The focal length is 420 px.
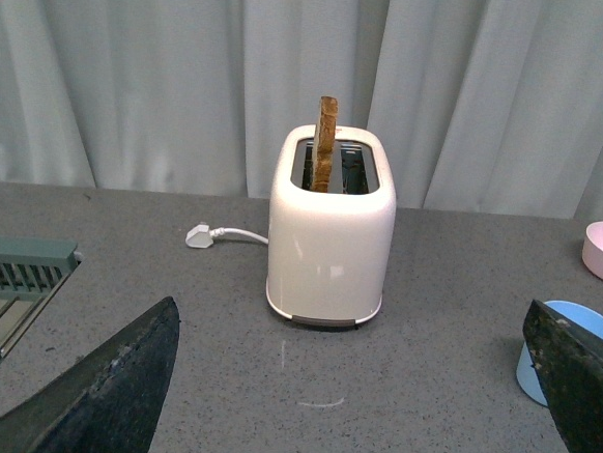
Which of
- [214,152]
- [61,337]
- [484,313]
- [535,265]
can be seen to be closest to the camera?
[61,337]

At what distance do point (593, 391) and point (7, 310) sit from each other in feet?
2.207

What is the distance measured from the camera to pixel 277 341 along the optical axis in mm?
457

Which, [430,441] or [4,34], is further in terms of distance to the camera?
[4,34]

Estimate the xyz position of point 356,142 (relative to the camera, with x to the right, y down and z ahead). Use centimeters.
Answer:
(6.9, -10.4, 51.4)

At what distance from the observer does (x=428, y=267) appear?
1.912ft

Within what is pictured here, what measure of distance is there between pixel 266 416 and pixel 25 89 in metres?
0.618

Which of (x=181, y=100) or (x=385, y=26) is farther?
(x=181, y=100)

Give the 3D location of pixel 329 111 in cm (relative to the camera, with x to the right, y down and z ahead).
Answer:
(2.7, -10.8, 39.0)

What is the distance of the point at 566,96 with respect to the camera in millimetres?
602

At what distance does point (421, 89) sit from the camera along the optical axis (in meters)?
0.610

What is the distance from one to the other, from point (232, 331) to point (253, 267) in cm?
11.7

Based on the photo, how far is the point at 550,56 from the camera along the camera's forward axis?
1.893ft

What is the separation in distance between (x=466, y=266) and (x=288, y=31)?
41.6 centimetres

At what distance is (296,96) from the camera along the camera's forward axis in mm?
626

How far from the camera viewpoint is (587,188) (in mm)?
694

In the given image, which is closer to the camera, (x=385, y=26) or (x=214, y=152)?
(x=385, y=26)

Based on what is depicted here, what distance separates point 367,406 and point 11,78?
0.704m

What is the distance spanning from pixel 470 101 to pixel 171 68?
44.5cm

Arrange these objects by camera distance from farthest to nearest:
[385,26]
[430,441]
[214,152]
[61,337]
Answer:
1. [214,152]
2. [385,26]
3. [61,337]
4. [430,441]

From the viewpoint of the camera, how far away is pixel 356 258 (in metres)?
0.416

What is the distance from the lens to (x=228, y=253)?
1.950 ft

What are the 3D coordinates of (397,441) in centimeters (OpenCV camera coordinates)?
(8.6, 19.3, 36.4)
